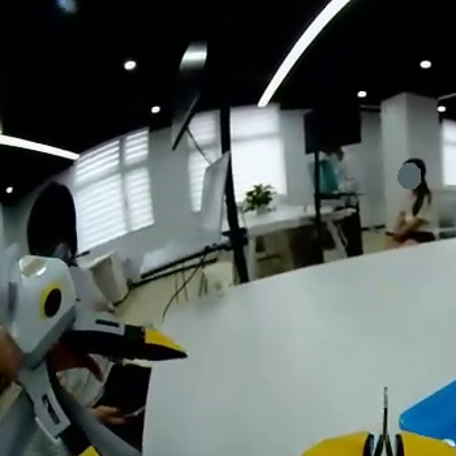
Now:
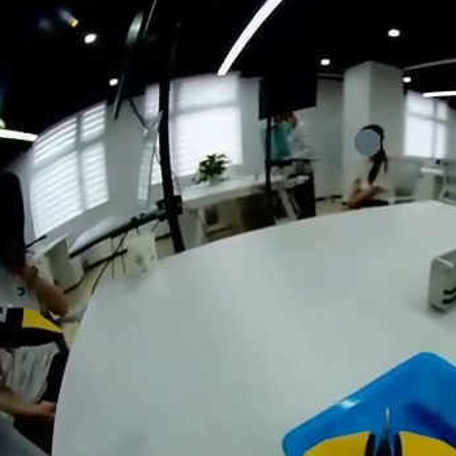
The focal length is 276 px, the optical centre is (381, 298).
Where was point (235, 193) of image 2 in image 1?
[284, 224]
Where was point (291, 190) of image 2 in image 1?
[339, 222]
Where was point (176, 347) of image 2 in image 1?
[273, 363]
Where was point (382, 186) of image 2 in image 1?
[426, 219]
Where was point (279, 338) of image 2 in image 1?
[366, 357]
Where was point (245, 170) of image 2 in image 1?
[290, 199]
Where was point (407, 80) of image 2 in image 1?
[441, 109]
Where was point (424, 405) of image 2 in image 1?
out of view
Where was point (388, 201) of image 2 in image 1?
[433, 233]
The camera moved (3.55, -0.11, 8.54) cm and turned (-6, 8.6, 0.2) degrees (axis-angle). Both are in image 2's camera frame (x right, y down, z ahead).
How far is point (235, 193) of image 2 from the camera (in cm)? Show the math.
Same point in image 1: (284, 224)
Lens distortion: too large to triangulate
Depth by eye ~ 173.1 cm
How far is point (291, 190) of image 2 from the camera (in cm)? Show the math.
Same point in image 1: (339, 222)
Lens distortion: too large to triangulate
Depth by eye ~ 221.8 cm
